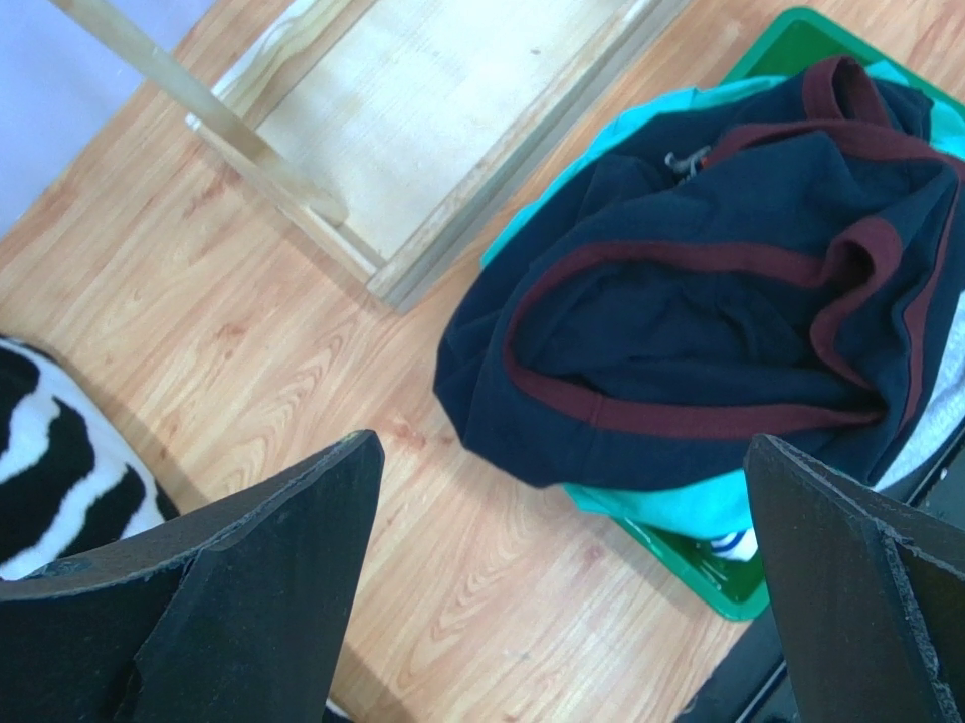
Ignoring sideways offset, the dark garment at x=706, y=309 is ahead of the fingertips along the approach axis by 0.165 metres.
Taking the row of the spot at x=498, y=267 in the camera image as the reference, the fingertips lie below it.
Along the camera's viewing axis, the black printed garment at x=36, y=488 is 0.413 metres out.
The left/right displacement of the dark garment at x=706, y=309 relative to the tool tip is 0.073 metres right.
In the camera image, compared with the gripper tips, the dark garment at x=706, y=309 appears higher.
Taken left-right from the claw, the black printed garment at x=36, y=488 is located 0.339 metres left.
